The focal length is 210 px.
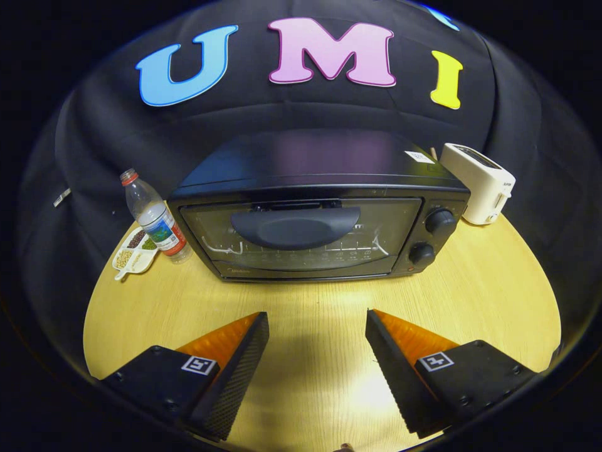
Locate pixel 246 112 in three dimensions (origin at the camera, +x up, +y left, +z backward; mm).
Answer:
(378, 164, -496)

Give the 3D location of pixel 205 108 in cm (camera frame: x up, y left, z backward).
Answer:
(39.8, 28.8, -46.1)

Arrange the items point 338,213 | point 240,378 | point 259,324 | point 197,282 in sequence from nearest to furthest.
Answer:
point 240,378
point 259,324
point 338,213
point 197,282

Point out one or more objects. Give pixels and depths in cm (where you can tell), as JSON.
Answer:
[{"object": "white pop-up toaster", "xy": [478, 182], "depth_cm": 30.8}, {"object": "clear water bottle", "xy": [155, 217]}, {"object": "dark curved handle", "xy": [295, 227]}, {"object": "wooden table", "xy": [475, 301], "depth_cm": 21.9}, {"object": "black toaster oven", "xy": [318, 213], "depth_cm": 15.8}]

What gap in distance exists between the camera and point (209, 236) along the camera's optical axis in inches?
7.66

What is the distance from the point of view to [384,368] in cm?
8.4

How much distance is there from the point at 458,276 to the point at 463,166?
29.5cm

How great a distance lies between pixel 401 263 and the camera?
22.6 centimetres

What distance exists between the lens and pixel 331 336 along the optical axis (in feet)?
0.730

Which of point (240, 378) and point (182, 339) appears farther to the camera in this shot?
point (182, 339)

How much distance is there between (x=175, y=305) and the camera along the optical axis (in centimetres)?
25.8

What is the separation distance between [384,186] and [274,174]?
9.2 centimetres

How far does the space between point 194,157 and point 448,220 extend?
68.0 centimetres

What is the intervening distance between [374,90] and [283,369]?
775 mm

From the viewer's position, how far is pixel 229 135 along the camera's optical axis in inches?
21.14

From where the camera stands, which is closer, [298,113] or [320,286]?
[320,286]

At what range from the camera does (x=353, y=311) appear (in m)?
0.246

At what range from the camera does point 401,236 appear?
0.188 metres
